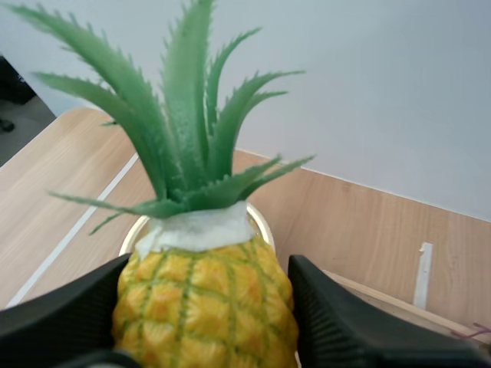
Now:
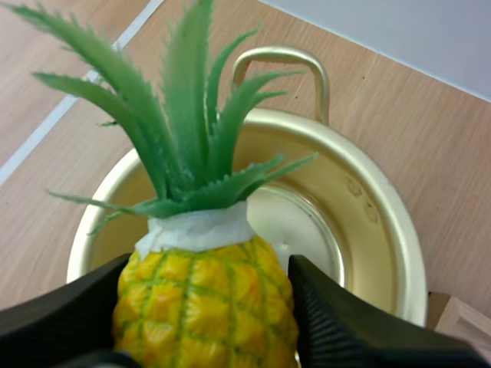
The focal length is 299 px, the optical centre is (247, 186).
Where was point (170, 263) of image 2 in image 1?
moved
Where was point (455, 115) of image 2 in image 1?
[306, 182]
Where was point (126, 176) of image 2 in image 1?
[142, 226]
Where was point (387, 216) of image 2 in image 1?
[256, 222]
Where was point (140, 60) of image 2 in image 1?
[137, 177]
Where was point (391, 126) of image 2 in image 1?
[275, 192]
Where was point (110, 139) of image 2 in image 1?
[122, 221]
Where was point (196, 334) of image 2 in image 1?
moved
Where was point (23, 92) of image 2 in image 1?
[67, 203]
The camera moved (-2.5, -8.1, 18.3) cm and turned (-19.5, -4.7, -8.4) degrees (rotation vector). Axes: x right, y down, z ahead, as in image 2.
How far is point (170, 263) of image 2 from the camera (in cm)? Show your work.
Match in image 1: it moved, so can't triangulate
Depth ≈ 8.6 cm
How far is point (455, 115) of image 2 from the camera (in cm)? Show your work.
Match in image 1: (306, 182)
Lens distortion: small
Corrected for the turn = (306, 182) rotated by (19.5, 4.7, 8.4) degrees = (344, 86)
Disparity in x = 344 − 455 = -111 px
Pixels from centre = 344 − 247 = 97 px
Depth = (focal length × move right − pixels from centre × move ahead) ÷ disparity = (299 × (-2.5) − 97 × 18.3) ÷ (-111) = (-747.5 − 1775.1) ÷ (-111) = -2522.6 ÷ (-111) = 22.7 cm
